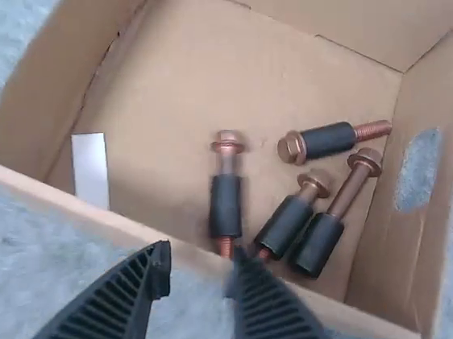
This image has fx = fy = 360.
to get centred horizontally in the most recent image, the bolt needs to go left.
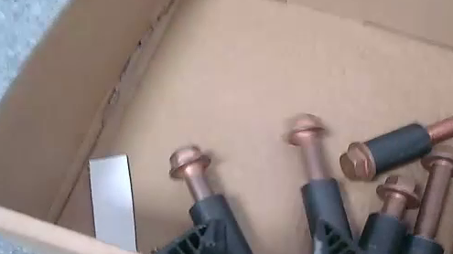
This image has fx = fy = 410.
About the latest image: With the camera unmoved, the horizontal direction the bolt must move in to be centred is left.
